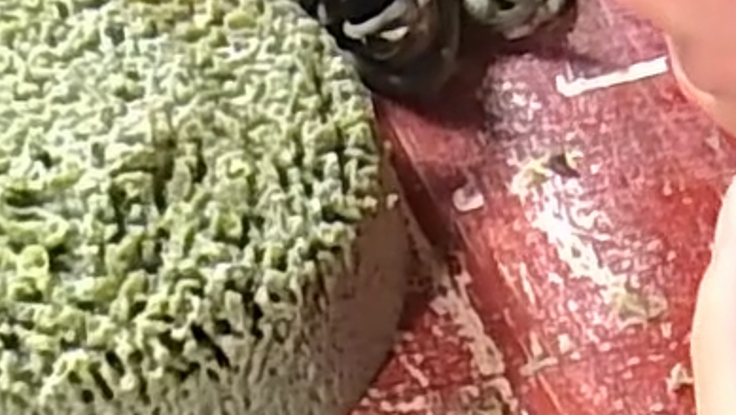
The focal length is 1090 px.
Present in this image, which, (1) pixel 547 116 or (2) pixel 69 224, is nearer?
(2) pixel 69 224

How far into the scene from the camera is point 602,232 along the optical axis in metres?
0.237

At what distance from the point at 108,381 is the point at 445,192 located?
3.75 inches

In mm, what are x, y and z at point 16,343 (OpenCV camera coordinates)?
(-55, 22, 179)

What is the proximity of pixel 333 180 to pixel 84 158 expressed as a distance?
0.142 ft

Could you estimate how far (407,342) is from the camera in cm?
22.3

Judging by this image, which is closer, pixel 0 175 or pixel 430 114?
pixel 0 175

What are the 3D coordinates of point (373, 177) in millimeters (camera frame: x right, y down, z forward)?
(1, -6, 202)

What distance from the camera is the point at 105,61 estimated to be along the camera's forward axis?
0.212 meters

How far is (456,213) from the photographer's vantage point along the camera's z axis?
9.54 inches

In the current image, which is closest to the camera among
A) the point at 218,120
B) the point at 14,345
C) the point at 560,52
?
the point at 14,345

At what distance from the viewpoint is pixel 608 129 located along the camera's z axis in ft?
0.835

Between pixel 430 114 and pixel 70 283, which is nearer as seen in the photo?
pixel 70 283

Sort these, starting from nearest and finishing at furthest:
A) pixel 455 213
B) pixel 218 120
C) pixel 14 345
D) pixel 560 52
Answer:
1. pixel 14 345
2. pixel 218 120
3. pixel 455 213
4. pixel 560 52

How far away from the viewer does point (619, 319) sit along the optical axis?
0.223 metres

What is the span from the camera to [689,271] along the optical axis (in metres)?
0.229

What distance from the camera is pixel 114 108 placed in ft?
0.664

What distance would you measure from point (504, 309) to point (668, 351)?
3.5cm

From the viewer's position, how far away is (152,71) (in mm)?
211

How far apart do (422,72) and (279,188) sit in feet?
0.254

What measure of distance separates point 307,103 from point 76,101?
4.2 cm

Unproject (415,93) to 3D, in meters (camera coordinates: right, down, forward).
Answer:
(0.012, -0.027, 0.261)
